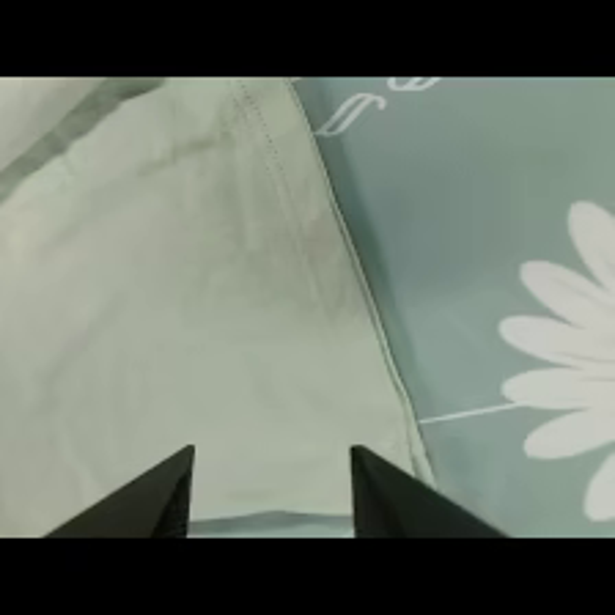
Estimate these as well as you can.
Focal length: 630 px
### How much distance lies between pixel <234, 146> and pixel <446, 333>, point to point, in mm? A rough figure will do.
115

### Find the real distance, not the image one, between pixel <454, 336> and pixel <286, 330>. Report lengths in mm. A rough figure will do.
71

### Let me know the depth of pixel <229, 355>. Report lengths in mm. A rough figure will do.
286

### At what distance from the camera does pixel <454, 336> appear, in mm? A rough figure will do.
239

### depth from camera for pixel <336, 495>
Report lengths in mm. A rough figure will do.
275

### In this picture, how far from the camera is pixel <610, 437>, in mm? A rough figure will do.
218

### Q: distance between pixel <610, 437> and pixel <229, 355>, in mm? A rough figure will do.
154

